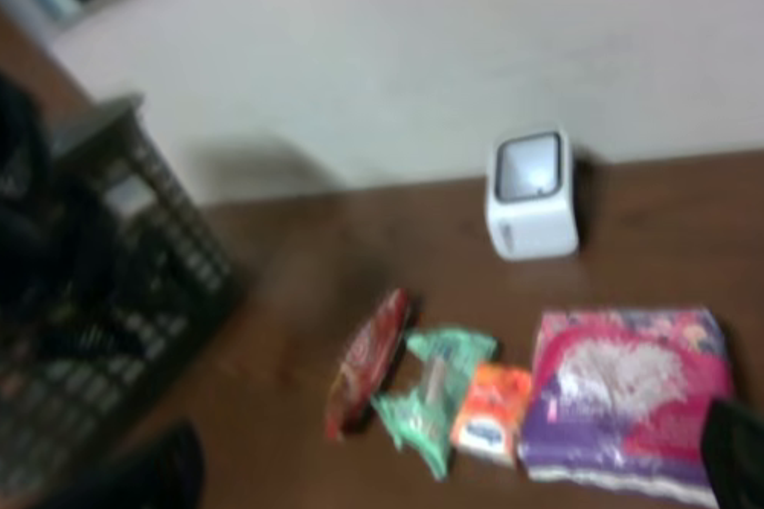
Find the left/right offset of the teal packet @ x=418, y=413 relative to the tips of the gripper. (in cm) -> 1.8 centimetres to the left
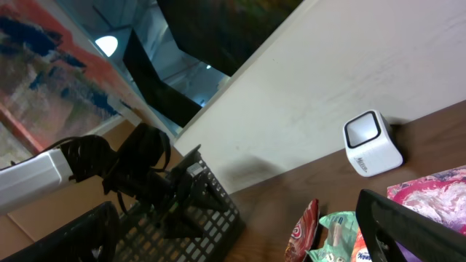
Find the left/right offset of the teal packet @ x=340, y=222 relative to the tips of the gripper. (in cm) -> 17.4 centimetres to the right
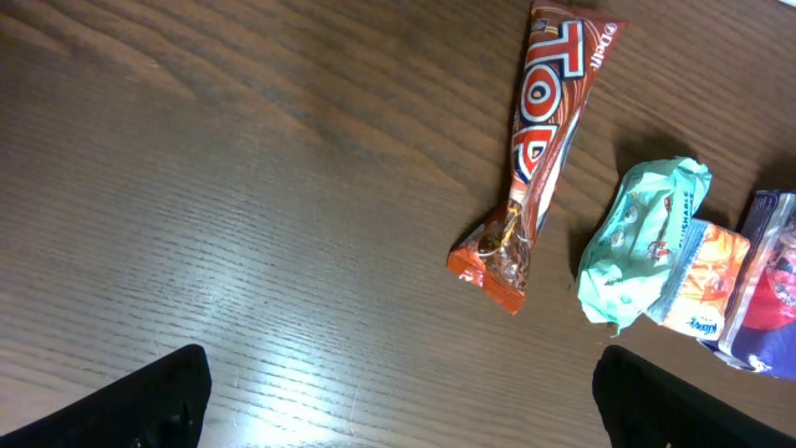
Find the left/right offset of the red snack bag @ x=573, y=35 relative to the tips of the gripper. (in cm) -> 9.0 centimetres to the right
